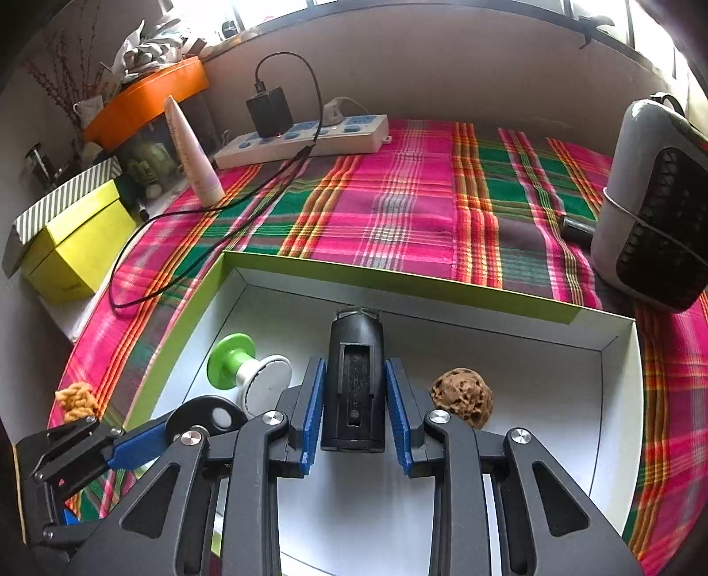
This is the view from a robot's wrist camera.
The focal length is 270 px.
the spot at pixel <502, 92> or the black cylinder at <356, 381> nearer to camera
Answer in a sentence. Answer: Weighing the spot at pixel <502, 92> against the black cylinder at <356, 381> for camera distance, the nearer is the black cylinder at <356, 381>.
Estimate the distance that separates the spot at pixel <348, 511> and the wrinkled brown walnut at <463, 397>. Answer in a sentence. Answer: The vector from the spot at pixel <348, 511> to the wrinkled brown walnut at <463, 397> has a length of 2.8 inches.
Depth estimate for the wrinkled brown walnut at <463, 397>, please. Answer in a sentence. Answer: The camera sees the wrinkled brown walnut at <463, 397> at a depth of 3.7 inches.
